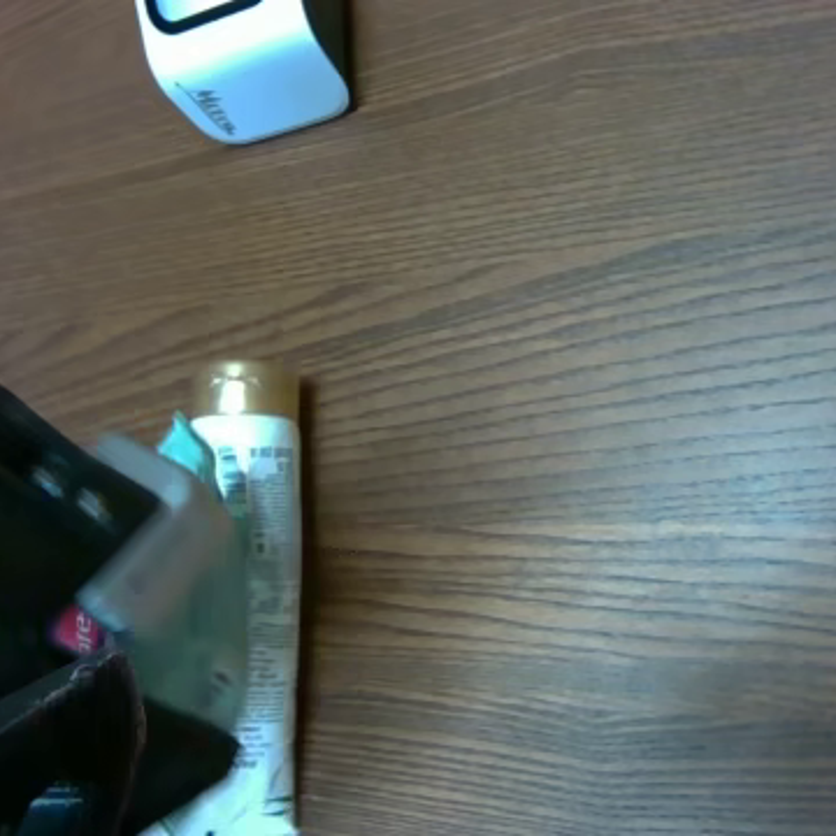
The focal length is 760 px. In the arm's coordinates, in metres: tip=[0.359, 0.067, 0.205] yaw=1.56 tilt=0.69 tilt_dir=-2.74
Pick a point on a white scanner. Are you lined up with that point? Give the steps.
White scanner: at (244, 56)
Spot straight below the gripper: (672, 609)
Gap right in the picture ≈ -0.184 m
Gap up in the picture ≈ 0.250 m
Picture right, in the arm's axes = (cos(yaw), sin(yaw)) = (cos(1.56), sin(1.56)) = (0.011, 1.000)
Picture up, in the arm's axes = (-sin(yaw), cos(yaw)) = (-1.000, 0.011)
Move = gap right × picture right + gap up × picture up = -0.184 × (0.011, 1.000) + 0.250 × (-1.000, 0.011) = (-0.252, -0.181) m
New position = tip + move = (0.359, 0.067) + (-0.252, -0.181) = (0.107, -0.114) m
Length of the move = √((-0.252)² + (-0.181)²) = 0.310 m
Lined up (within 0.02 m)? 0.310 ≥ 0.02, so no
